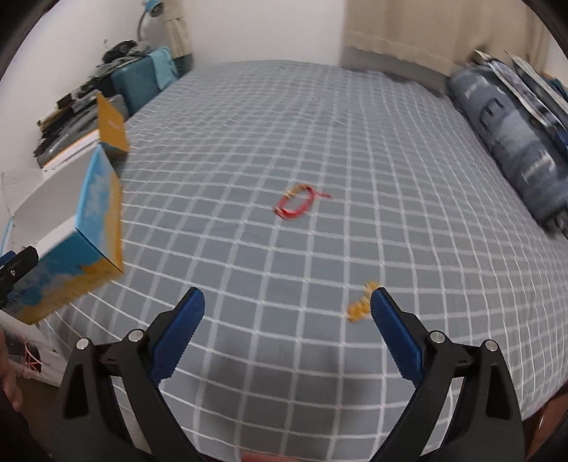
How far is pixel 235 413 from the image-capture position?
0.553ft

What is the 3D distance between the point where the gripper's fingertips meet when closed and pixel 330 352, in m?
0.14

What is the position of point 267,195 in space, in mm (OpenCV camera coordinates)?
(-38, -59, 358)

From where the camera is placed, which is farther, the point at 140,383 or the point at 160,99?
the point at 160,99

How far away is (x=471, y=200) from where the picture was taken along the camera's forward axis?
382 millimetres

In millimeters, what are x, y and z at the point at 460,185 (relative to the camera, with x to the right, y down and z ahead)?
(427, -117, 419)

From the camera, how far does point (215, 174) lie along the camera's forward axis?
396mm

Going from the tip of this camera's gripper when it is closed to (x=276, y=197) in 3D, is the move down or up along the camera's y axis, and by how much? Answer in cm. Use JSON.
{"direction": "up", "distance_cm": 9.3}

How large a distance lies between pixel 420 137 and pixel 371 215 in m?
0.46

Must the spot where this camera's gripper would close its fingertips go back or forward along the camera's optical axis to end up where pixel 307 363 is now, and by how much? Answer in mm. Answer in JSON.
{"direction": "forward", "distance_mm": 80}

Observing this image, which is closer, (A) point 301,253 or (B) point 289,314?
(B) point 289,314

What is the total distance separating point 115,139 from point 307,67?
0.89 metres

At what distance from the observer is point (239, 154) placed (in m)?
0.44

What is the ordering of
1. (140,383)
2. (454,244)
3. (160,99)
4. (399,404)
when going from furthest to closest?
(160,99) → (454,244) → (399,404) → (140,383)

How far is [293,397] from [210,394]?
0.299 ft

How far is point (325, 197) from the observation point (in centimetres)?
36.1

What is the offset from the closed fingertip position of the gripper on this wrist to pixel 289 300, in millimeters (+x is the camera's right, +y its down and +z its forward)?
(-2, 45, 125)

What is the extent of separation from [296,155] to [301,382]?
40.5 centimetres

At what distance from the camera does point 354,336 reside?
8.90 inches

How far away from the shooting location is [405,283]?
10.36 inches

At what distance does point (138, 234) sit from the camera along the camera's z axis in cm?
30.2

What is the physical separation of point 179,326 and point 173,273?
0.22 m

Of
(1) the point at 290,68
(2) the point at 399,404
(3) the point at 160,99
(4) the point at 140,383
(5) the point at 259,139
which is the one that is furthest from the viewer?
(1) the point at 290,68

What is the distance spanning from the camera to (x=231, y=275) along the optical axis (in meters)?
0.27

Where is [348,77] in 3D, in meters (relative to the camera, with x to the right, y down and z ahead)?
(0.263, -0.704, 0.796)

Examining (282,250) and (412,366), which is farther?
(282,250)

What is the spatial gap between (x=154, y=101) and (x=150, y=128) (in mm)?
316
